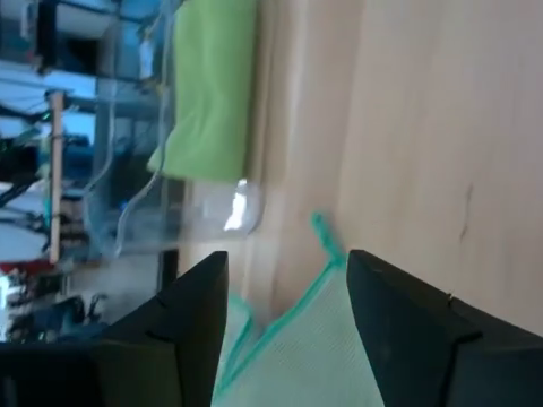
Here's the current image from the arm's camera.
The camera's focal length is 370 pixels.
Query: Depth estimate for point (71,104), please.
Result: roughly 107.9 inches
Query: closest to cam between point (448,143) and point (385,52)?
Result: point (448,143)
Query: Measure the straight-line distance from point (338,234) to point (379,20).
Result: roughly 4.6 inches
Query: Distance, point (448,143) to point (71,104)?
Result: roughly 123.5 inches
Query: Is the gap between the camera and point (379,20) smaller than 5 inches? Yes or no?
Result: no
